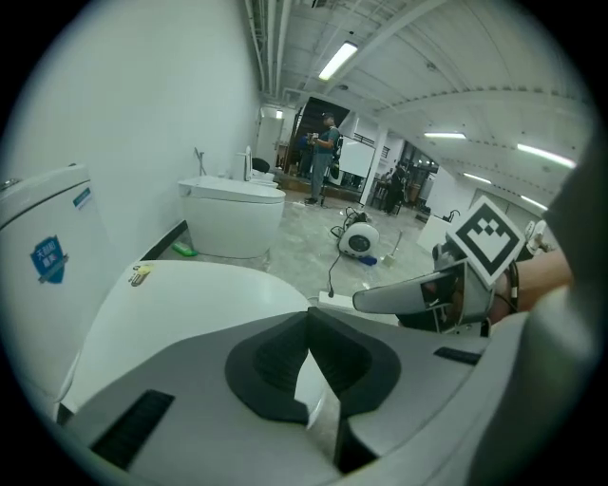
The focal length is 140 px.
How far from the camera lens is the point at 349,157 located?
3393 mm

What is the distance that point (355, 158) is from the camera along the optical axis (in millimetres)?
3452

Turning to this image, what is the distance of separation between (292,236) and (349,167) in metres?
3.161

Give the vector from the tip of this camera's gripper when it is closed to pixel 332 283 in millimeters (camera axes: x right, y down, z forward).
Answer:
(182, 242, 855)

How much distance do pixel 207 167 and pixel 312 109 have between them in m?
3.931

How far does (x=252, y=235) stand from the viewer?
889 millimetres

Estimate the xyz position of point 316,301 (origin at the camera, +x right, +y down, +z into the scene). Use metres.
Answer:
(0.065, 0.352, 0.795)

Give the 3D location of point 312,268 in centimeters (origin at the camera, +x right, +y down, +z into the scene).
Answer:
(4.8, 20.5, 106.1)

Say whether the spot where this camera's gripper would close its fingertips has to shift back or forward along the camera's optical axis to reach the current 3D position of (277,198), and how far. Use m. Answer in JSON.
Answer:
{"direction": "forward", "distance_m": 0.731}

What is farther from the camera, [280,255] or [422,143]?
[422,143]

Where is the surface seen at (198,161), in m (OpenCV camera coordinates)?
(-1.048, -0.773, 1.102)

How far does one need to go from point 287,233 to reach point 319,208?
1388mm

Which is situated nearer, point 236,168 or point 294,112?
point 236,168

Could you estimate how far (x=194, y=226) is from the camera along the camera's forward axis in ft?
2.537

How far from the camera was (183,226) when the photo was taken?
1.047 meters

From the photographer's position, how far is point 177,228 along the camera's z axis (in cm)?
94.9

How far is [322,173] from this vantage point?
2466 mm

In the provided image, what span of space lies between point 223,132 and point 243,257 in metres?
1.788

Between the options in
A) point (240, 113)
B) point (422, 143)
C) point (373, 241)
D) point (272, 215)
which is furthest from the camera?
point (422, 143)

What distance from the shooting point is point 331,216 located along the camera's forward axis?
7.751ft

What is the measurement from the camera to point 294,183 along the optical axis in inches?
144.98

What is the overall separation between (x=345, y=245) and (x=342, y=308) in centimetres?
61.7

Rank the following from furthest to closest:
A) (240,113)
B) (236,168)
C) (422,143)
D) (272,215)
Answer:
(422,143) → (240,113) → (236,168) → (272,215)

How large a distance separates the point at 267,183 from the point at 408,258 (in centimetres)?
209.8

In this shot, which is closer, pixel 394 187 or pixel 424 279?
pixel 424 279

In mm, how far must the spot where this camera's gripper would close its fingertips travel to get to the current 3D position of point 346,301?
785

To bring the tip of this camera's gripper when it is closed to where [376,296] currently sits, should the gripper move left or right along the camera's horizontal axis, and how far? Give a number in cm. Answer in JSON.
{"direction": "right", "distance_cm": 6.6}
